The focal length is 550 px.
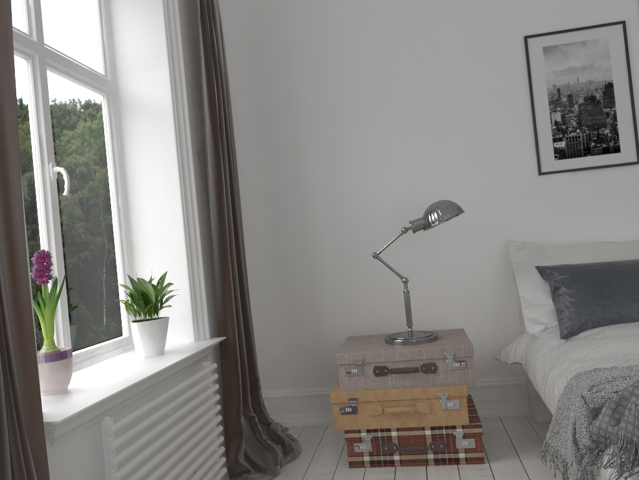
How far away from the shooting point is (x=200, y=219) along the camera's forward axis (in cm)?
282

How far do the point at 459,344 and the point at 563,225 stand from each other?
43.0 inches

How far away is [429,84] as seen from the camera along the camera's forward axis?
330cm

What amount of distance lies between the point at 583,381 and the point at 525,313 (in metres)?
0.96

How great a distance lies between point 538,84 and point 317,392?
2240mm

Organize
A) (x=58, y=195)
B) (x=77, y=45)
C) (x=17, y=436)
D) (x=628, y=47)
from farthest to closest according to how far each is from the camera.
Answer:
1. (x=628, y=47)
2. (x=77, y=45)
3. (x=58, y=195)
4. (x=17, y=436)

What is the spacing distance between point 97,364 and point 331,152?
5.99 feet

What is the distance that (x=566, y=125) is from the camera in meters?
3.17

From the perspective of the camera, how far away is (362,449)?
2657mm

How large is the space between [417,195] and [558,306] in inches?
41.0

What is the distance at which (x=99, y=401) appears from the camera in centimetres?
165

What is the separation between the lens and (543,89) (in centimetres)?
319

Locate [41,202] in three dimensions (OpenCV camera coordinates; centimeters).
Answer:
(-108, -15, 215)

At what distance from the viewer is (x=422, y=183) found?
331cm

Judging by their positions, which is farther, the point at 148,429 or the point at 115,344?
the point at 115,344

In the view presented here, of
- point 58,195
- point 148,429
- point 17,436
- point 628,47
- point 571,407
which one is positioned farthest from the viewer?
point 628,47

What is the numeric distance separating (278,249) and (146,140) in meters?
1.09

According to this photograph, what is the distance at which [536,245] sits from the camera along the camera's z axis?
10.1ft

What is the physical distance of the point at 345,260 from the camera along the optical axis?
3.39 metres

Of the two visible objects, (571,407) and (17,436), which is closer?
(17,436)

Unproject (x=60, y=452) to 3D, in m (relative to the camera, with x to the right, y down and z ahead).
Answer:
(-0.74, 0.61, 1.59)

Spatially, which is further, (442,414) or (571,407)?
(442,414)

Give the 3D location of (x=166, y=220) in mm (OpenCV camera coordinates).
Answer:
(-745, -96, 2701)
